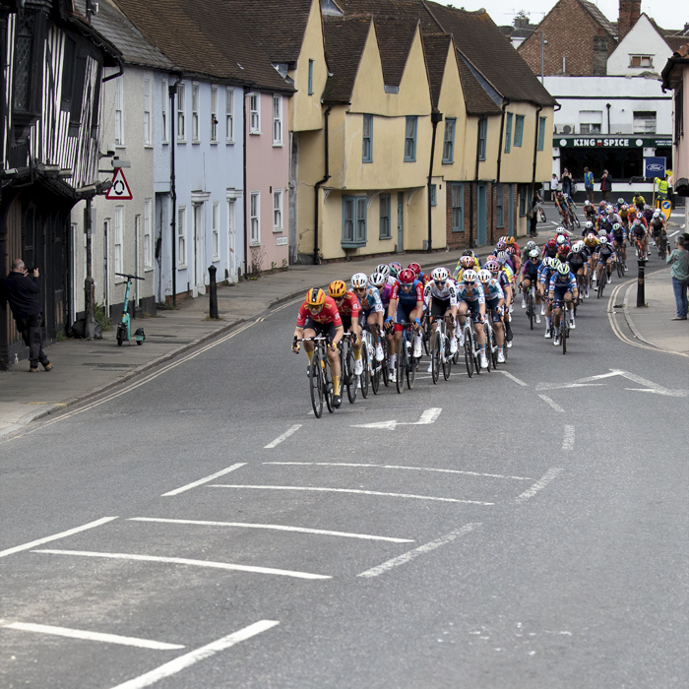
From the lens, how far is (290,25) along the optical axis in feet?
143

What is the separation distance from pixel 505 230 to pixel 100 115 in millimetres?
36048

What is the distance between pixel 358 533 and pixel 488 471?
295 centimetres

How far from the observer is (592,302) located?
113 ft

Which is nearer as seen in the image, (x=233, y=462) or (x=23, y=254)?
(x=233, y=462)

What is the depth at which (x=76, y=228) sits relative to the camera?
26344 mm

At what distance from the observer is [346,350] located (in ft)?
55.5

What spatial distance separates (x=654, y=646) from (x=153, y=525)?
174 inches

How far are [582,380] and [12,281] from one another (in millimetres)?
9507

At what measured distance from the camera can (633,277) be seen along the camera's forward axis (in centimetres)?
4388

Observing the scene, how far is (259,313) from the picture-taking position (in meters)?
31.6

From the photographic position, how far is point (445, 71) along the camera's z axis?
53.0 m

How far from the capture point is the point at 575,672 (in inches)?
243

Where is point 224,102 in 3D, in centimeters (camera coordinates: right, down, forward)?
(-370, -747, 3753)

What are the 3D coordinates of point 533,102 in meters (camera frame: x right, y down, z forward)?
(9.61, -12.25, 61.53)

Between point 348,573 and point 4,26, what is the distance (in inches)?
567

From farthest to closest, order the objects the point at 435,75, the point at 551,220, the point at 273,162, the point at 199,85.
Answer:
the point at 551,220 → the point at 435,75 → the point at 273,162 → the point at 199,85

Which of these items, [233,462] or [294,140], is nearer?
[233,462]

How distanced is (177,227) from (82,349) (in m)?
10.6

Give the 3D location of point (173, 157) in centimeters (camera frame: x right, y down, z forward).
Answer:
(-466, -509, 3312)

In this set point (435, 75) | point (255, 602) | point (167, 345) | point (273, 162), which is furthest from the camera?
point (435, 75)

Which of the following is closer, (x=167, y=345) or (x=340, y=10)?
(x=167, y=345)

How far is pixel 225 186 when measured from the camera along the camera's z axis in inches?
1499
